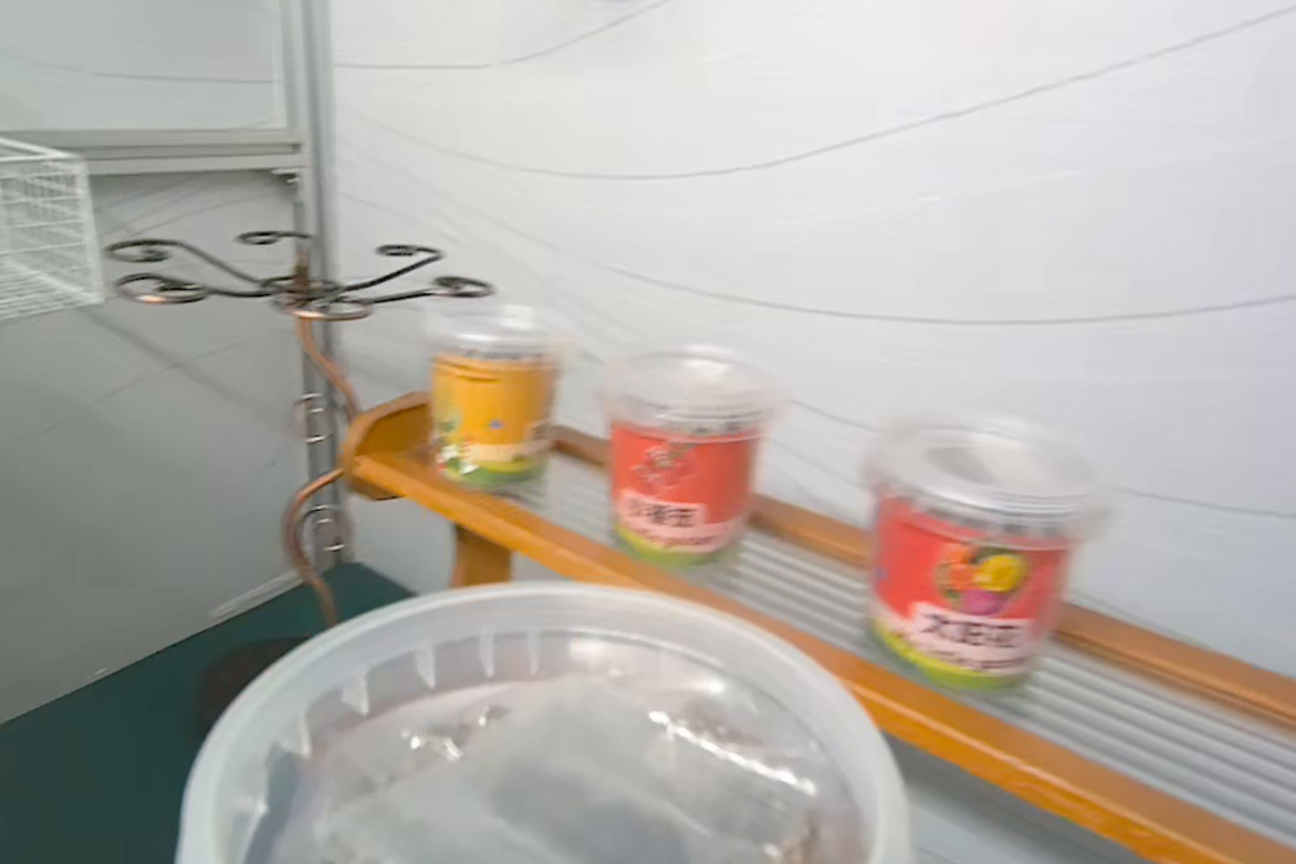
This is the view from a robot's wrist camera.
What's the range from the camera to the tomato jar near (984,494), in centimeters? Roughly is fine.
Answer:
26 centimeters
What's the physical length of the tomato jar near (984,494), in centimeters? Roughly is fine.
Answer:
8 centimeters
